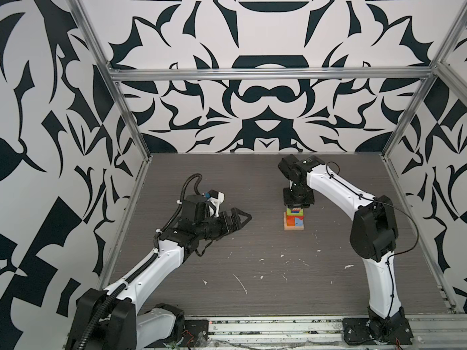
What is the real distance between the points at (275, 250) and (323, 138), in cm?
60.5
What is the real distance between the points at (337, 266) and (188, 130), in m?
0.85
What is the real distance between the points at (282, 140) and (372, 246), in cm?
76.8
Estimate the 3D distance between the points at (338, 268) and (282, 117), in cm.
66.0
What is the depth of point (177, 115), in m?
1.12
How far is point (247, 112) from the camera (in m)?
1.12
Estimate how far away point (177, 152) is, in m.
1.28
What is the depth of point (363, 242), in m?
0.56
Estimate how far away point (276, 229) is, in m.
0.98
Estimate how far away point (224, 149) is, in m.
1.27
